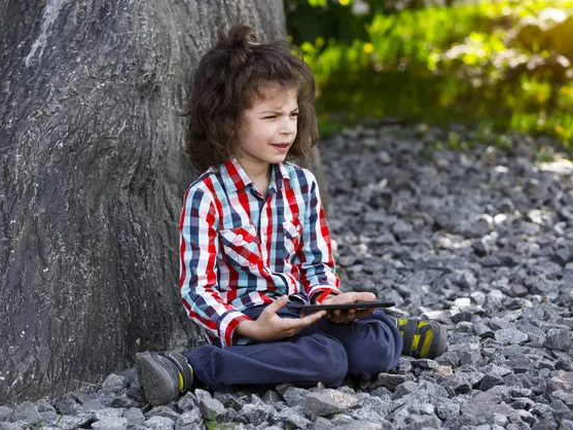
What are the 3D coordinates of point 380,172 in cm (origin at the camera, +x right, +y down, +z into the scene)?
(59, -27, 567)

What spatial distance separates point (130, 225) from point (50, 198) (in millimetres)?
355

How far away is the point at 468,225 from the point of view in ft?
15.2

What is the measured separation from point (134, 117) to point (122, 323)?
2.27 feet

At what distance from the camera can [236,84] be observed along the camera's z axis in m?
2.90

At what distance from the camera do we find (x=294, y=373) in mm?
2719

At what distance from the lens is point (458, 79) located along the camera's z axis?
7714 mm

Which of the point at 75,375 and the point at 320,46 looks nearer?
the point at 75,375

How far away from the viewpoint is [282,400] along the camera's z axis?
272cm

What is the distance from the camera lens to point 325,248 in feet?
10.2

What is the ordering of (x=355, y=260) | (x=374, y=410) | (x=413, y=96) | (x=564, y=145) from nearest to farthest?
(x=374, y=410) → (x=355, y=260) → (x=564, y=145) → (x=413, y=96)

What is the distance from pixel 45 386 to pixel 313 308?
0.85 m

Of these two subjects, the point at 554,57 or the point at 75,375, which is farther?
the point at 554,57

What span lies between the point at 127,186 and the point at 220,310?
23.7 inches

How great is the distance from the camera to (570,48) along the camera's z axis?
8330mm

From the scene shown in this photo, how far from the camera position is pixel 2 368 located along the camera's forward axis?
268cm

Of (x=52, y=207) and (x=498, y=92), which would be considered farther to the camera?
(x=498, y=92)

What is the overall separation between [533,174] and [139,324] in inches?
124

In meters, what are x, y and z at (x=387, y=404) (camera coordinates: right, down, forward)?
(0.29, 0.55, 2.60)

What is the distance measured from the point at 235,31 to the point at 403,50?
18.9 ft

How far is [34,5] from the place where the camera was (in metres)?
3.03

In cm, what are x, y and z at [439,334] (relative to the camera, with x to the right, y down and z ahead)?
(51, 40, 301)

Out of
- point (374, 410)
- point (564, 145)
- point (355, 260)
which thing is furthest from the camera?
point (564, 145)
